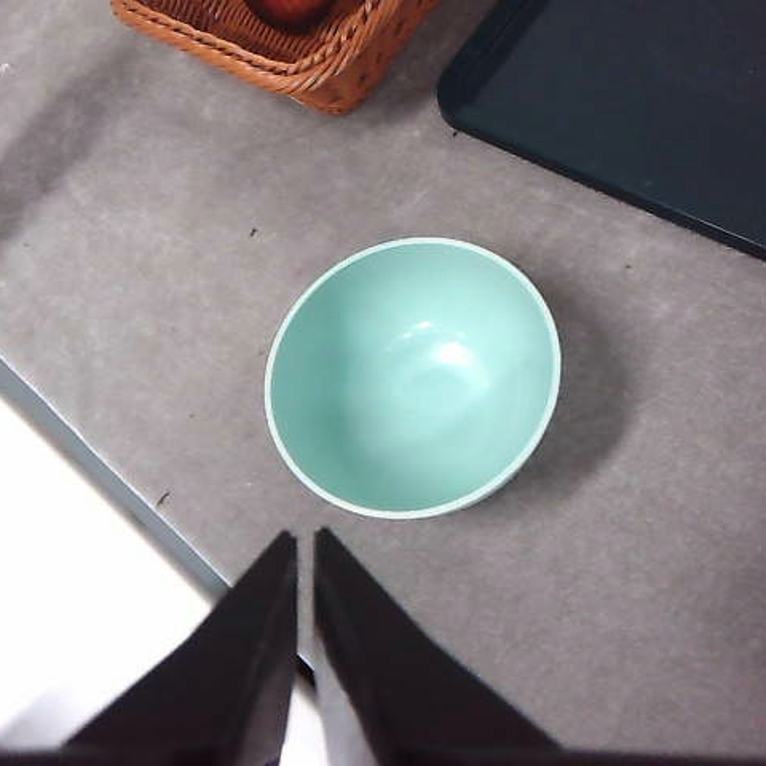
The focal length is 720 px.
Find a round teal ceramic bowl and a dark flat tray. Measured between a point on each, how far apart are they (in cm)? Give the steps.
Round teal ceramic bowl: at (414, 375), depth ~ 33.6 cm
Dark flat tray: at (639, 96), depth ~ 34.8 cm
Gap across the image ~ 17.4 cm
Depth gap = 34.8 - 33.6 = 1.2 cm
Straight-line distance = sqrt(gap across the image**2 + depth gap**2) = sqrt(17.4**2 + 1.2**2) = 17.4 cm
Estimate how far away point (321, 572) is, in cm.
10.4
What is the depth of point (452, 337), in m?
0.33
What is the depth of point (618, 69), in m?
0.36
